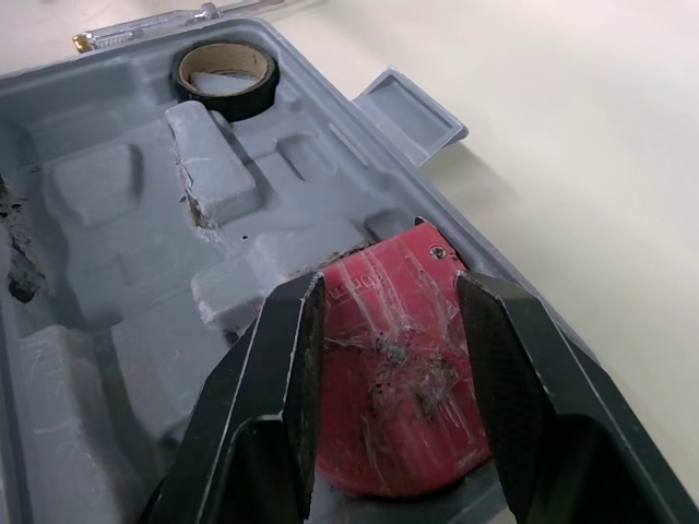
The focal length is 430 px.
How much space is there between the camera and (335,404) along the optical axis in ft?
0.30

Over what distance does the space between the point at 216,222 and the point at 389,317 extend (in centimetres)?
6.4

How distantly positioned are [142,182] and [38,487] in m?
0.10

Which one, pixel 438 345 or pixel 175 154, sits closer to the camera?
pixel 438 345

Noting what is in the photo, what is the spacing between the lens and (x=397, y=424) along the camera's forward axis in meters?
0.09

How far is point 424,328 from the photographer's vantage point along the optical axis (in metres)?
0.10

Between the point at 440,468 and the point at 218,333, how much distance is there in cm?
6.3

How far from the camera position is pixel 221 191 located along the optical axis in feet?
0.43

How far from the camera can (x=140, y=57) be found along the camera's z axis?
0.534 ft

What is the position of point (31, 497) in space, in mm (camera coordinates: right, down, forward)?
(-60, 45, 81)

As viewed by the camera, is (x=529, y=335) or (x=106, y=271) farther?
(x=106, y=271)

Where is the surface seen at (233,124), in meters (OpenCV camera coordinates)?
(-0.043, -0.053, 0.161)

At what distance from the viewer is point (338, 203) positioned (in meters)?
0.14

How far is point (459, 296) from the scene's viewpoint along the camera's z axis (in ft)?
0.32

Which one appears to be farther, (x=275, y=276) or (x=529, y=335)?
(x=275, y=276)

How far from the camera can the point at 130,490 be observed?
3.41 inches

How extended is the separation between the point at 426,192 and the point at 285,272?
4.9 cm

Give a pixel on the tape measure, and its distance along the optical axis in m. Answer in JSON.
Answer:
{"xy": [400, 381], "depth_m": 0.094}
